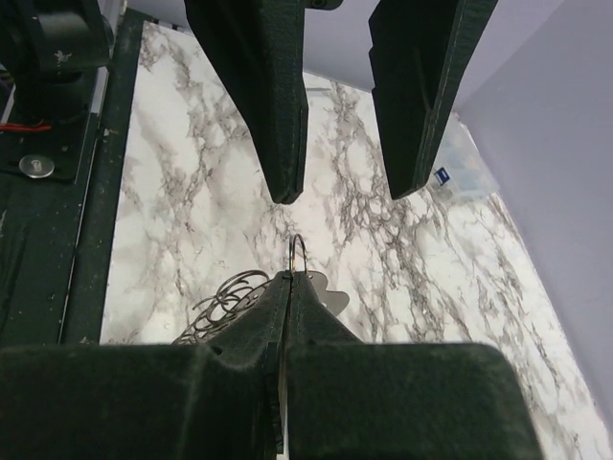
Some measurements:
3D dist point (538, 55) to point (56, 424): 0.945 meters
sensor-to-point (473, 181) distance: 0.694 meters
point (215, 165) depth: 0.494 meters
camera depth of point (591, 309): 0.621 meters
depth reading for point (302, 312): 0.098 meters
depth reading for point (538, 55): 0.749 meters
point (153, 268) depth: 0.390 meters
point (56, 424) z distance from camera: 0.029 meters
